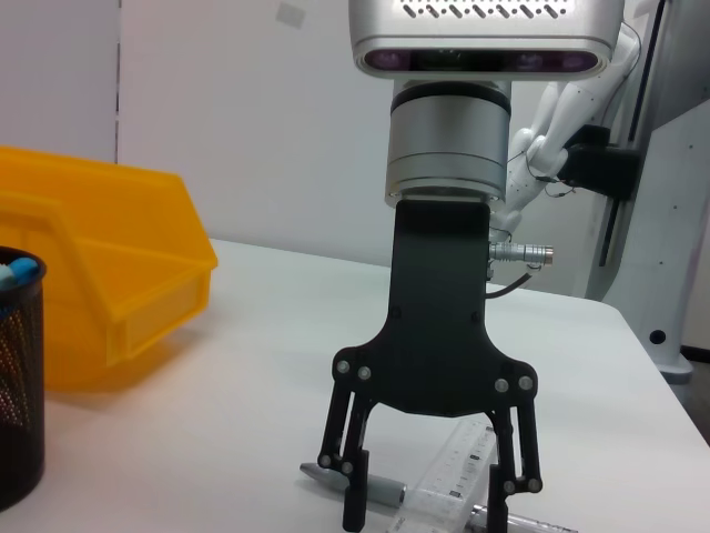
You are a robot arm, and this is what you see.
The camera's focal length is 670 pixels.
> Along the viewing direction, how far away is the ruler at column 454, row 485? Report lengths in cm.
I'd say 34.9 centimeters.
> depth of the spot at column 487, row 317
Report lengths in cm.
65.2 centimeters or so.
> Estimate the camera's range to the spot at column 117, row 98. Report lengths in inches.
Maybe 31.4 inches.
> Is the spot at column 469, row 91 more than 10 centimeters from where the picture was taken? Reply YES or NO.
YES
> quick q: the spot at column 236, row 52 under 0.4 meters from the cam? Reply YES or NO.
NO
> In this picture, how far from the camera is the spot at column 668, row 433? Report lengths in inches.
About 18.2 inches.
